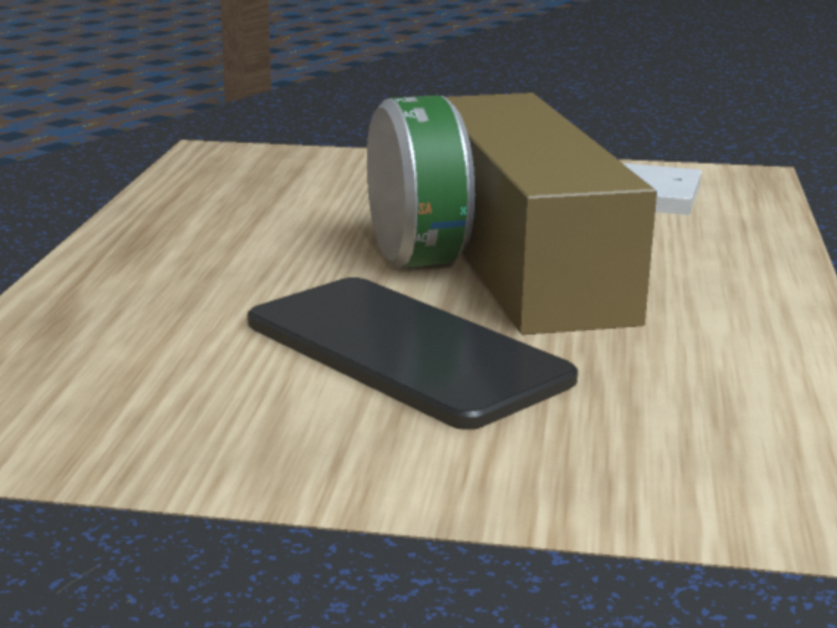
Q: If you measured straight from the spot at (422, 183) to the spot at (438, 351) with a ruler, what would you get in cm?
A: 10.4
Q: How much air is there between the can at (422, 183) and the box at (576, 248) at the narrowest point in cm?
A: 0.5
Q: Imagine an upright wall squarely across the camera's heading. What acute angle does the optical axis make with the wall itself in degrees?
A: 68
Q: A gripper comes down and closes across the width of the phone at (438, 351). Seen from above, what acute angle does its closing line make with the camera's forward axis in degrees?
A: 47
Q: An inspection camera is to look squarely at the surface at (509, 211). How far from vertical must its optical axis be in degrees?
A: 90
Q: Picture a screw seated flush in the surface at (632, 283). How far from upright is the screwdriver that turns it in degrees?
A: 90
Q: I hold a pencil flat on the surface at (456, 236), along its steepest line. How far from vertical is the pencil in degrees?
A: 25
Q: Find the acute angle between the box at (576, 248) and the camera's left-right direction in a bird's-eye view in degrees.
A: 78
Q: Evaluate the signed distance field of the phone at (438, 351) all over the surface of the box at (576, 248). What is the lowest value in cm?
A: 1.7
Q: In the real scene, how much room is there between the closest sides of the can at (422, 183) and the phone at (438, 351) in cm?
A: 2.4
